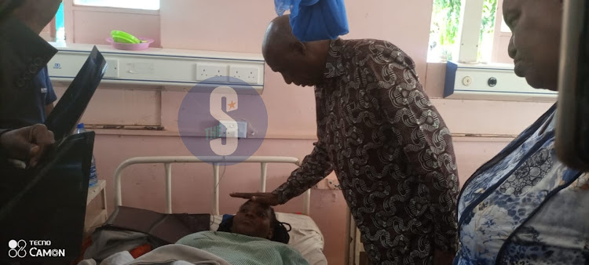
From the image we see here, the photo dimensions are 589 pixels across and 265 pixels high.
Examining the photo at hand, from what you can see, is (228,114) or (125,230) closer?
(125,230)

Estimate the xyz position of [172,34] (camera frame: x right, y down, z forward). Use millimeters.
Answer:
(-546, -440, 2227)

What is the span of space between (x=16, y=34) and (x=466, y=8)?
215 cm

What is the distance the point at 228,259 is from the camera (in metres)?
1.75

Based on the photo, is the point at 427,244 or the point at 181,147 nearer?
the point at 427,244

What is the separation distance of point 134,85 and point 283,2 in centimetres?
120

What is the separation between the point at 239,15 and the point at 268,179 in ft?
2.60

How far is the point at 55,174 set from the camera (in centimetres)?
81

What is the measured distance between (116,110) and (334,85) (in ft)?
4.04

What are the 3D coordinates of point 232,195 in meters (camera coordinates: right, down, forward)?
(-0.24, 0.24, 1.90)

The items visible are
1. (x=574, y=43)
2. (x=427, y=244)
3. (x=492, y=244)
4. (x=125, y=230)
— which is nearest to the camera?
(x=574, y=43)

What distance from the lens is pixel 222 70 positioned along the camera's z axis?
2164mm

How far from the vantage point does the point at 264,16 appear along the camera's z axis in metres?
2.27

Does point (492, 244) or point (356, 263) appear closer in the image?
point (492, 244)

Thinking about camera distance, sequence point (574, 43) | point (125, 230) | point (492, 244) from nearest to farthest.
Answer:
point (574, 43)
point (492, 244)
point (125, 230)

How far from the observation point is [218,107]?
2.30 meters

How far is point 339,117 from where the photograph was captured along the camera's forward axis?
1409 mm

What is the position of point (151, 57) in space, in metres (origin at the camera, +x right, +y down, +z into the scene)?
(-0.60, -0.32, 2.10)

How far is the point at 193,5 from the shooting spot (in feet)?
7.26

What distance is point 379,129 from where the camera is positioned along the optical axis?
1.31 metres

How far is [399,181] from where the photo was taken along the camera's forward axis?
134 cm

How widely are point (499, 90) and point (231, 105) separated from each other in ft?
4.31

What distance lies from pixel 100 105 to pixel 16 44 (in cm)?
160
